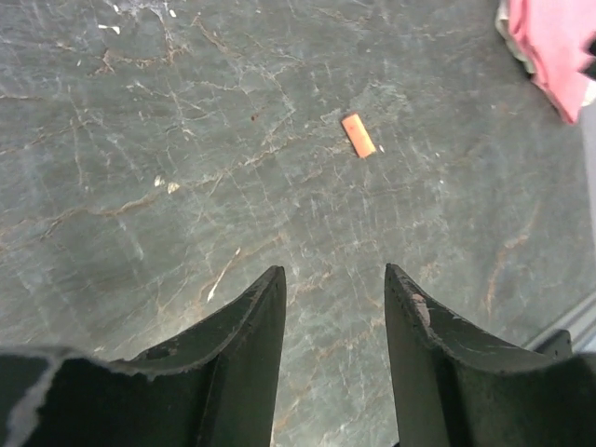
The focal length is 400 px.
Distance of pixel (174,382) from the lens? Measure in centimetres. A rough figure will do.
5 centimetres from the camera.
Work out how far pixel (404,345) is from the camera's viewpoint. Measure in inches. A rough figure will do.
Approximately 4 inches.
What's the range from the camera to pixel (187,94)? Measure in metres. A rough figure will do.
0.22 metres, roughly.
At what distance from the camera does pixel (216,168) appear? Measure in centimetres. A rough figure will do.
The depth is 23 centimetres.
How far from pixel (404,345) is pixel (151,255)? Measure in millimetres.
Best guess: 146 millimetres.
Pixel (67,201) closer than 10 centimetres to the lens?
No
